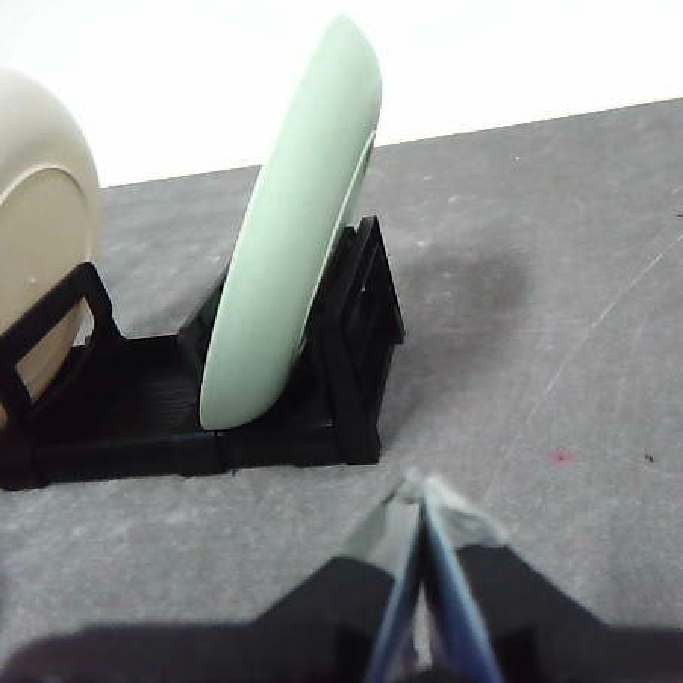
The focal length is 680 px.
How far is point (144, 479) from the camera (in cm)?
34.7
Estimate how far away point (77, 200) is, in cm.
37.5
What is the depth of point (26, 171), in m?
0.318
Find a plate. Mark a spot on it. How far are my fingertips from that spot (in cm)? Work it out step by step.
Where the fingertips would meet: at (423, 493), depth ≈ 13.4 cm
Plate: at (309, 182), depth ≈ 24.1 cm
Forward = object depth - fingertip depth = 24.1 - 13.4 = 10.7 cm
Right of the fingertips ≈ -4.0 cm
Down from the fingertips ≈ -8.9 cm
Total distance = √(forward² + right² + down²) = √(10.7² + (-4.0)² + (-8.9)²) = 14.5 cm
